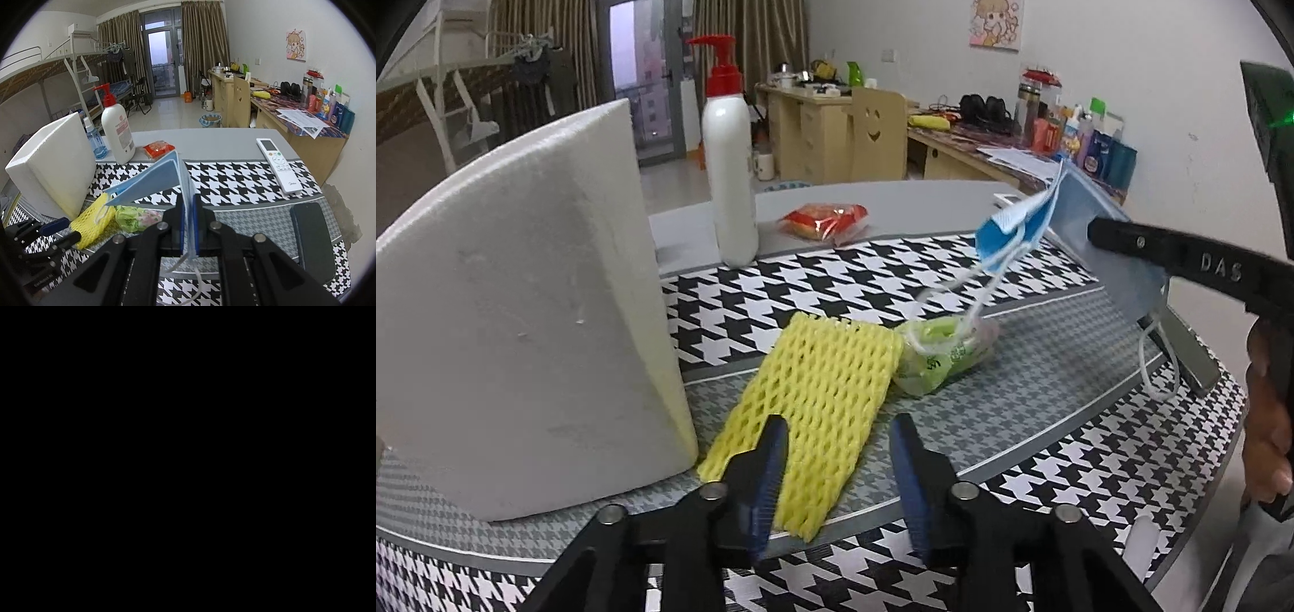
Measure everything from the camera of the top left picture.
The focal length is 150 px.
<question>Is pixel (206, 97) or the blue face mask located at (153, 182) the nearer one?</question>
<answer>The blue face mask located at (153, 182)</answer>
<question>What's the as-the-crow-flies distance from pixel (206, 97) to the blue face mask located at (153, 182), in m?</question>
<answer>~2.821 meters</answer>
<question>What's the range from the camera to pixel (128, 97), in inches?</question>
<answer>~122.0 inches</answer>
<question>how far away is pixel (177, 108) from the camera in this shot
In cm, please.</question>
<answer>~289.8 centimeters</answer>
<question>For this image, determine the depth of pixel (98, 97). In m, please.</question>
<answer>~1.693 meters</answer>
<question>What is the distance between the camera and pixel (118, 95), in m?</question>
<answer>~2.667 meters</answer>
